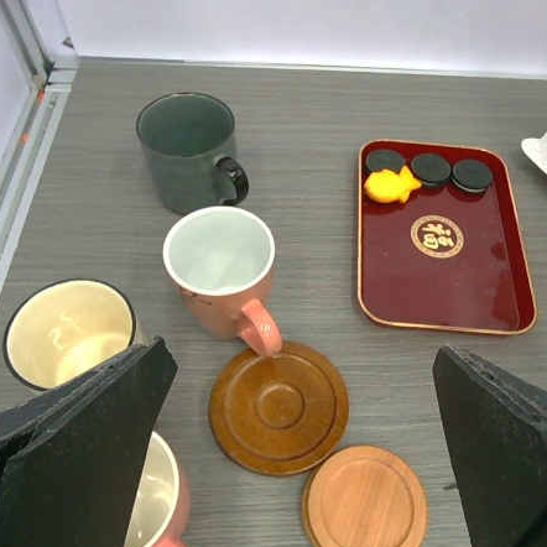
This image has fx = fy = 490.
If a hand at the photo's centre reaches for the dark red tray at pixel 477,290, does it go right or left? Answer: Right.
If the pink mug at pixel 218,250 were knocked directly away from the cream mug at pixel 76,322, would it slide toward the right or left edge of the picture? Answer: Right.
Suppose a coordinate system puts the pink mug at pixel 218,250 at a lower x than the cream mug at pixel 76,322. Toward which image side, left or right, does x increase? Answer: Left.
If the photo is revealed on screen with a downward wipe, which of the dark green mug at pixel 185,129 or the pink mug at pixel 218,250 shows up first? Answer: The dark green mug.
